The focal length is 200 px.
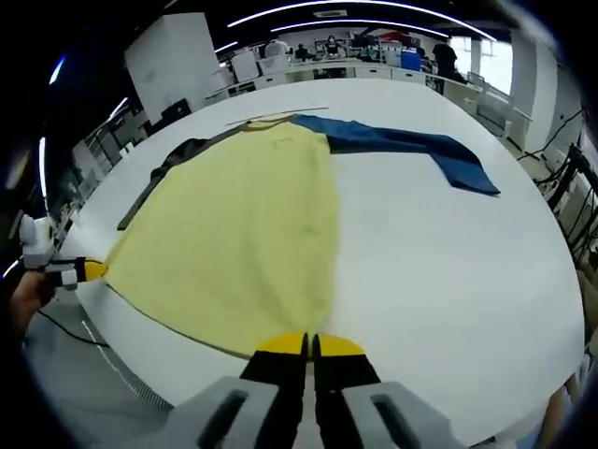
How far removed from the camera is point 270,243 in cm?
17.4

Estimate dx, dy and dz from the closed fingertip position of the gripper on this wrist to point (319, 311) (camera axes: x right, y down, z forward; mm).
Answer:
(-3, -7, 2)

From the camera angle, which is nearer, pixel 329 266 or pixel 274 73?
pixel 329 266

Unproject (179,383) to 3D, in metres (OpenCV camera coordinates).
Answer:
(-0.110, 0.122, 0.109)

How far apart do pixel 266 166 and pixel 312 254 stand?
0.163 metres

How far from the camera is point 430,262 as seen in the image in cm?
14.2

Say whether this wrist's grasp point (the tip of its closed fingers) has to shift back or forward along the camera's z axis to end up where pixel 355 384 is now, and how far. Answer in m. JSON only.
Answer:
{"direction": "back", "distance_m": 0.067}

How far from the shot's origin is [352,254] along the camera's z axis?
160mm

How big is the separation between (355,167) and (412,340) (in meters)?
0.201

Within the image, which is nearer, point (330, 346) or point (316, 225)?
point (330, 346)

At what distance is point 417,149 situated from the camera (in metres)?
0.237

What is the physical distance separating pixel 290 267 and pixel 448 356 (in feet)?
0.470

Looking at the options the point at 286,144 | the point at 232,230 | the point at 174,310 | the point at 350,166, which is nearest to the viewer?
the point at 174,310

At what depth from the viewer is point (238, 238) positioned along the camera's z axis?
0.187m

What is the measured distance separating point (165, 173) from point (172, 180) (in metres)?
0.065

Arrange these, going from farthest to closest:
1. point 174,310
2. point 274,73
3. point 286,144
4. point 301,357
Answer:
point 274,73, point 286,144, point 174,310, point 301,357

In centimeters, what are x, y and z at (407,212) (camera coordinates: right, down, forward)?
(9.9, -2.8, 17.6)

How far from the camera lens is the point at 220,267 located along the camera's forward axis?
17.0 cm

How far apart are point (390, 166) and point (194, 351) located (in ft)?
0.963

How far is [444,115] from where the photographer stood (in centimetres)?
33.9

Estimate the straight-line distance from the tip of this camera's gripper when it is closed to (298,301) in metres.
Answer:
0.023

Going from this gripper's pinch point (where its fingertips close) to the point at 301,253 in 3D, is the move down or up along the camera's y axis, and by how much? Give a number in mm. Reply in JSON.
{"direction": "up", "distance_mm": 45}

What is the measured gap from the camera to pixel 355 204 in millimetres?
193

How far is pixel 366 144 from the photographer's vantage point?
250 mm

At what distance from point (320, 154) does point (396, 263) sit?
0.547ft

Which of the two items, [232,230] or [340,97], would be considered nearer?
[232,230]

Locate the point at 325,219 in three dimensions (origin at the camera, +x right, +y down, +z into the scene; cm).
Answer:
(1.7, -2.0, 18.2)
